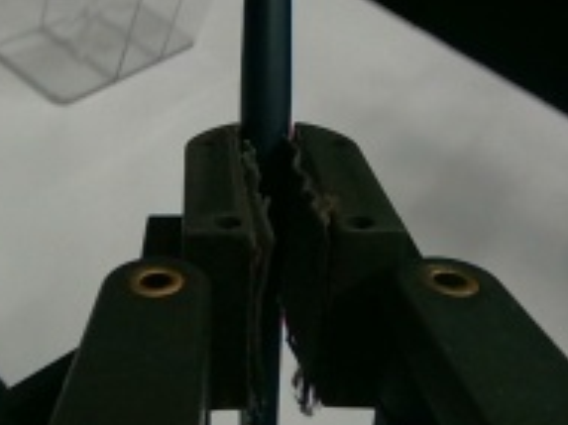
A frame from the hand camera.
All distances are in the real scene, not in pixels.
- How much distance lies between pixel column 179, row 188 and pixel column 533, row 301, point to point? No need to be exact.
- ~20 cm
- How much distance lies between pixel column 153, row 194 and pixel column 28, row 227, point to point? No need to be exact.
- ~6 cm
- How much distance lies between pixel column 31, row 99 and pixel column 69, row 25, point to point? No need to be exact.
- ~5 cm
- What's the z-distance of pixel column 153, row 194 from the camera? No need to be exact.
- ~30 cm
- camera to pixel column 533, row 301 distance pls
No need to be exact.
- ~36 cm
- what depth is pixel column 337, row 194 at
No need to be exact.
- ~8 cm
